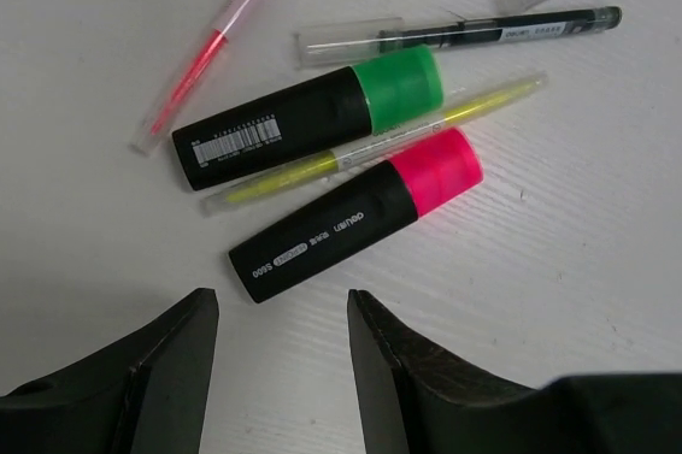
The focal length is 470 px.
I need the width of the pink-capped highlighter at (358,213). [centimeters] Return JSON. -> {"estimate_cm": 2.6}
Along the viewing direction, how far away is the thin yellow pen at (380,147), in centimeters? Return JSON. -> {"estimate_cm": 18.6}
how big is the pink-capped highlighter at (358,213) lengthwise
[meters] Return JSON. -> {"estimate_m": 0.104}
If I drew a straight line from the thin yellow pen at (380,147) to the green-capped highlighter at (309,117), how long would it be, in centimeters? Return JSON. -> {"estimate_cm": 3.2}
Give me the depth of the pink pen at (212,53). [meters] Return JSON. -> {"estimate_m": 0.178}
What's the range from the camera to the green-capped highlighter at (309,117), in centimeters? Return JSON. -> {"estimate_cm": 17.5}
